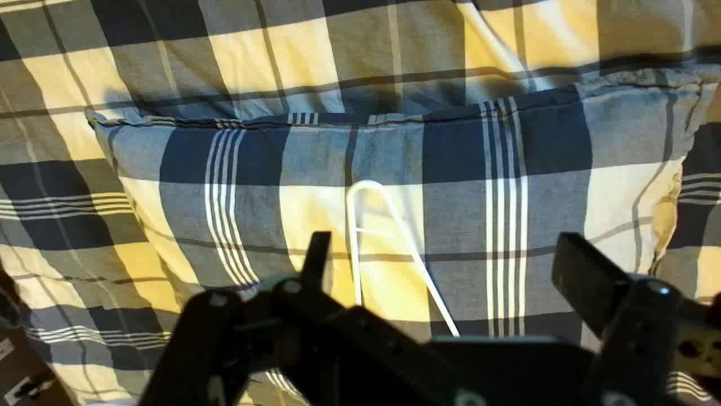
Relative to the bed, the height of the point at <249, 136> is 8 centimetres.
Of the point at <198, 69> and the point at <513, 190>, the point at <513, 190> is higher.
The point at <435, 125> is 7 centimetres above the bed.
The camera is 51 centimetres above the bed.
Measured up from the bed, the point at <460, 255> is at 15 centimetres.
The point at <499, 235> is 14 centimetres above the bed.
